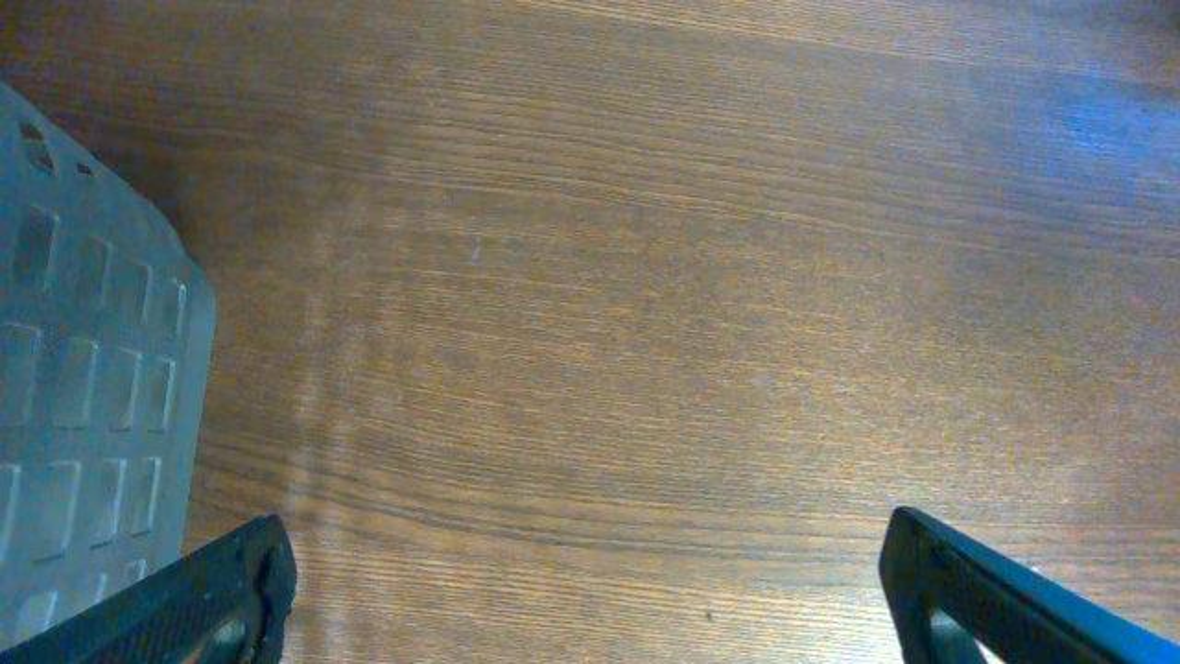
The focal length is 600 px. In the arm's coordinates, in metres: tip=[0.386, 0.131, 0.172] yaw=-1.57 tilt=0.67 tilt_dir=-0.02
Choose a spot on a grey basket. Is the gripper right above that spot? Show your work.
Grey basket: at (107, 314)
Going straight down, the gripper lands at: (582, 490)
Error right in the image ≈ -0.162 m
Error up in the image ≈ 0.060 m
Image right, in the arm's axes = (cos(yaw), sin(yaw)) = (cos(-1.57), sin(-1.57)) = (0.001, -1.000)
Image up, in the arm's axes = (-sin(yaw), cos(yaw)) = (1.000, 0.001)
Move = error right × image right + error up × image up = -0.162 × (0.001, -1.000) + 0.060 × (1.000, 0.001) = (0.060, 0.162) m
Goal = tip + move = (0.386, 0.131) + (0.060, 0.162) = (0.446, 0.293) m
Distance to move = √(0.060² + 0.162²) = 0.173 m
Lined up (within 0.02 m)? 0.173 ≥ 0.02, so no
